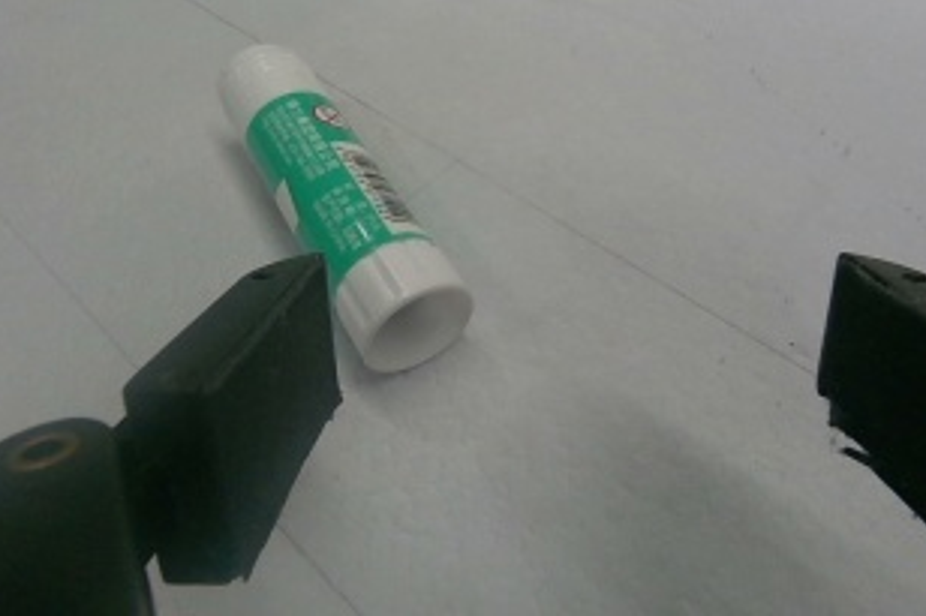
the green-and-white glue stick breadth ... 2.3 cm
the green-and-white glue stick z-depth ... 13.5 cm
